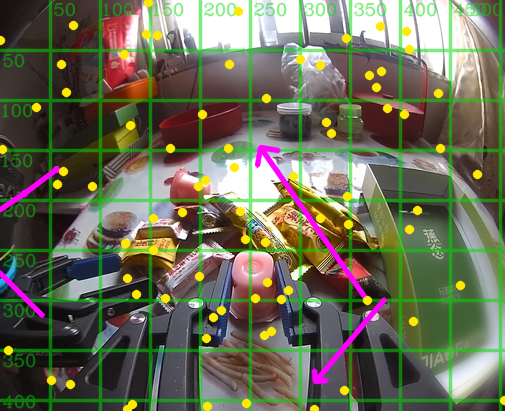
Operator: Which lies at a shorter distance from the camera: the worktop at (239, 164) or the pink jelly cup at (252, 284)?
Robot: the pink jelly cup
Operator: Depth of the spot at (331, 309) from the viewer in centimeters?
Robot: 7.2cm
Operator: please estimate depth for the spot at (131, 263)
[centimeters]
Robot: 16.7cm
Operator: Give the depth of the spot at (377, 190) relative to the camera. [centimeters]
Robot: 15.6cm
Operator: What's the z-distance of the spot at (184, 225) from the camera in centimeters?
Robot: 19.2cm
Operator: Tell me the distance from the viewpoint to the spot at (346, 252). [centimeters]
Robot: 15.1cm
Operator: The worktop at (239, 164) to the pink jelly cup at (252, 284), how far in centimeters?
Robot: 22.2cm
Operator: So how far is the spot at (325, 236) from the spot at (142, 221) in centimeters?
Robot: 21.4cm
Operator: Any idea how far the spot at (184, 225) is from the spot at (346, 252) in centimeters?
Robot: 15.8cm
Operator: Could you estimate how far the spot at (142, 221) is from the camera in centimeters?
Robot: 22.3cm
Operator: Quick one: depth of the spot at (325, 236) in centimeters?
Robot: 15.2cm
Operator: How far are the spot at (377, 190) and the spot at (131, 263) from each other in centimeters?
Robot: 25.4cm
